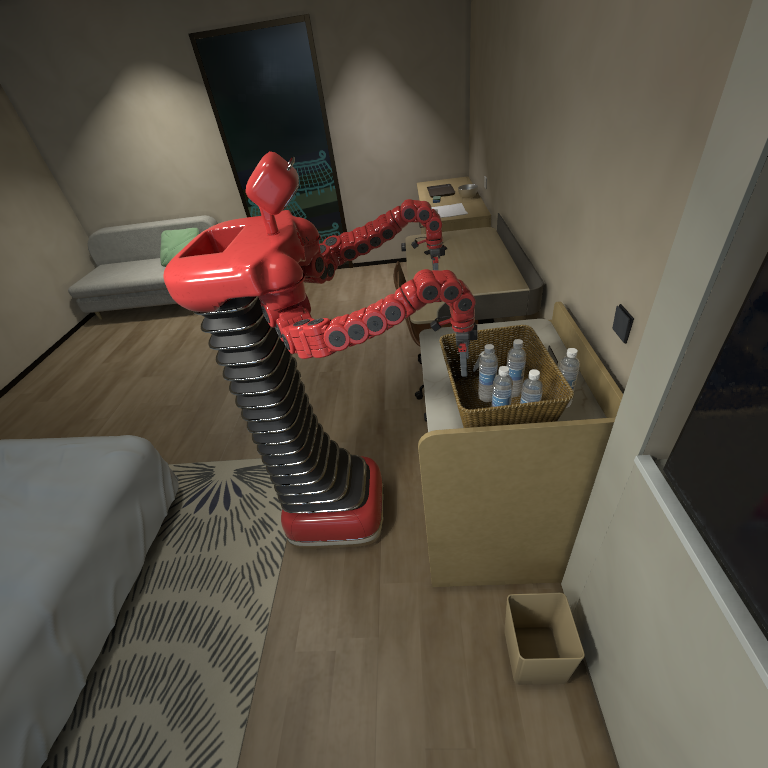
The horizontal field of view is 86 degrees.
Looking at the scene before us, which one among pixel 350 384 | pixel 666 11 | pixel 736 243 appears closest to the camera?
pixel 736 243

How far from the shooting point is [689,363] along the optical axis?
2.900 ft

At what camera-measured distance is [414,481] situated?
7.879 feet

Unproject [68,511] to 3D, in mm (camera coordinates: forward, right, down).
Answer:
(1821, -1405, 568)

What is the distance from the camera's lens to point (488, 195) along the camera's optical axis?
3.372 m

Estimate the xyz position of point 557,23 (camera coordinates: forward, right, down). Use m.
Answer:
(1.688, 0.716, -1.488)

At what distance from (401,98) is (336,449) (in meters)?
3.552

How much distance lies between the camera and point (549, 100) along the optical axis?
6.058 ft

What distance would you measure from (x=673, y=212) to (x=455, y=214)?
2512 mm

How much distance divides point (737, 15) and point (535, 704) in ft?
6.813

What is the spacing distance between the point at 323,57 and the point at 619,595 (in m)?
4.537

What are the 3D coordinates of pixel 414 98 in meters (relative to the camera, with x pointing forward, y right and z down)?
(3.881, 0.290, -2.710)

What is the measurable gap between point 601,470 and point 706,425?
20.07 inches

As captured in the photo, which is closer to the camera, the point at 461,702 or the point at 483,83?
the point at 461,702

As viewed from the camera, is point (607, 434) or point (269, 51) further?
point (269, 51)

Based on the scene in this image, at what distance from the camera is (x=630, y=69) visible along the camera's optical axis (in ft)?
3.908

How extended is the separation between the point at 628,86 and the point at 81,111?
494.8cm

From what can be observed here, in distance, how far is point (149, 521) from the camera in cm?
213.5

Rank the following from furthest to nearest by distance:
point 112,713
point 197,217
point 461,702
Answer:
point 197,217, point 112,713, point 461,702

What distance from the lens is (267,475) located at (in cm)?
256.5

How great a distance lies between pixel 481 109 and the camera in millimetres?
3373

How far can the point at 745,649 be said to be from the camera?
2.427ft

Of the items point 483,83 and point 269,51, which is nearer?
point 483,83
